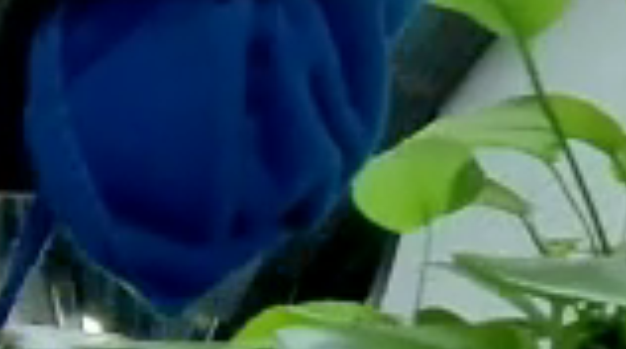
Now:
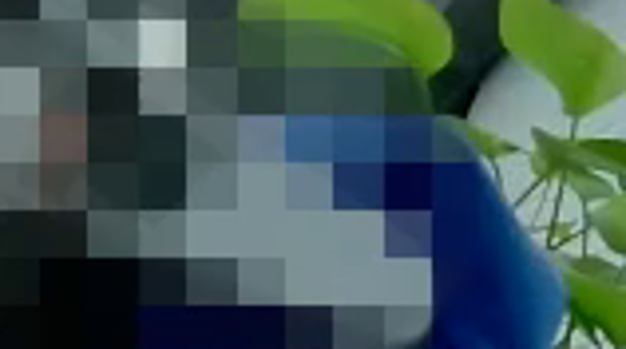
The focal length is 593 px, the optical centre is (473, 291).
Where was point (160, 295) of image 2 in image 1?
moved
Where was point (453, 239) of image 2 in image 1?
moved
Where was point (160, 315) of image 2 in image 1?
moved
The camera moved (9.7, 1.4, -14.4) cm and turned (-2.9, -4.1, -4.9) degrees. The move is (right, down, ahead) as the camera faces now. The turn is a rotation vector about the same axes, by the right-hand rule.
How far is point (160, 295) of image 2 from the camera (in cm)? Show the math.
In image 1: it moved, so can't triangulate
Depth ~ 9.9 cm
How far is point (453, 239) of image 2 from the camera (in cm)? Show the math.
In image 1: it moved, so can't triangulate
Depth ~ 13.5 cm
